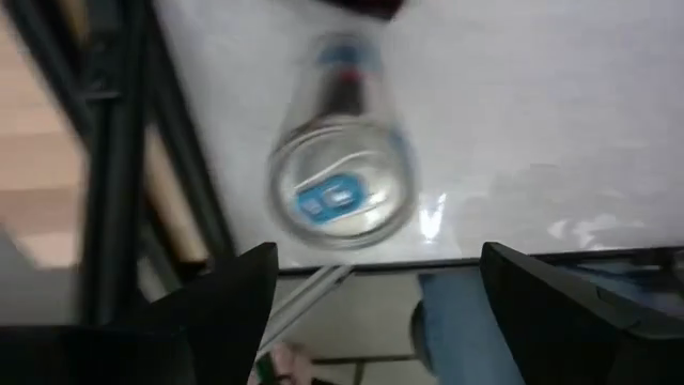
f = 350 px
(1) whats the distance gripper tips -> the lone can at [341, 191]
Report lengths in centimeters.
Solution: 2.4
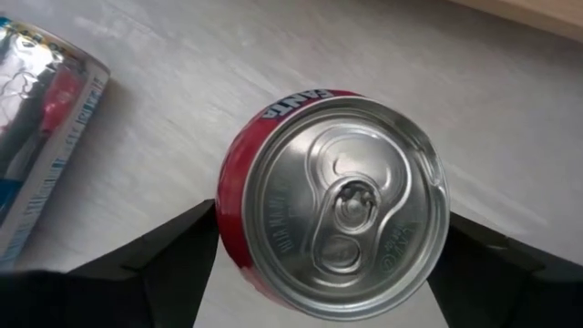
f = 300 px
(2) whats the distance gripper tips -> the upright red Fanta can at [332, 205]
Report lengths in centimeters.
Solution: 3.4
